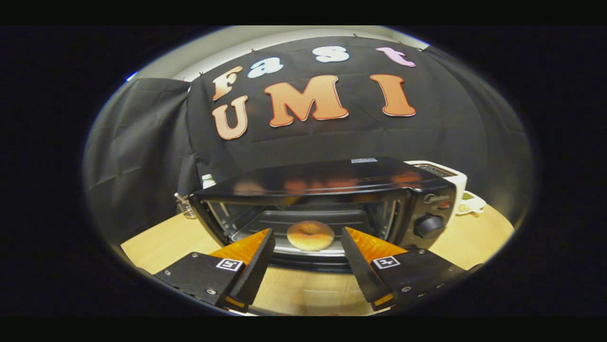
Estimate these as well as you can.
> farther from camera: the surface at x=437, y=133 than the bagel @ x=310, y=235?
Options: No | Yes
Yes
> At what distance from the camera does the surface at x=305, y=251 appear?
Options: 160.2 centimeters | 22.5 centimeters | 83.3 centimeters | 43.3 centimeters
22.5 centimeters
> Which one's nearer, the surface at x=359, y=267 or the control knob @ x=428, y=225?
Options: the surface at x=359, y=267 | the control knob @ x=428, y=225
the surface at x=359, y=267
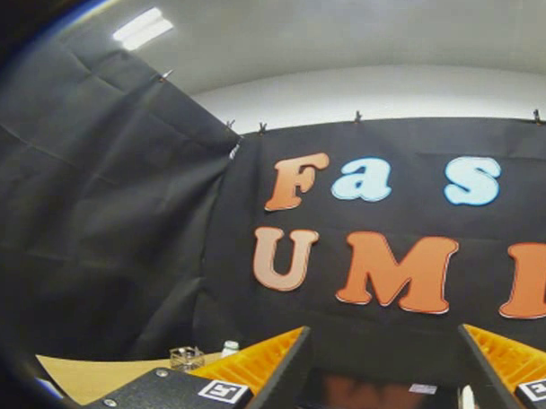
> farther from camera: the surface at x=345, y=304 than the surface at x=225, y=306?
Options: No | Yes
No
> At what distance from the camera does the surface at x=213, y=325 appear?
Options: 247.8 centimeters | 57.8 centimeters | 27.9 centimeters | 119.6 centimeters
119.6 centimeters
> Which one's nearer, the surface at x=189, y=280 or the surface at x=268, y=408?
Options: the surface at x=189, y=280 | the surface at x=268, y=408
the surface at x=268, y=408
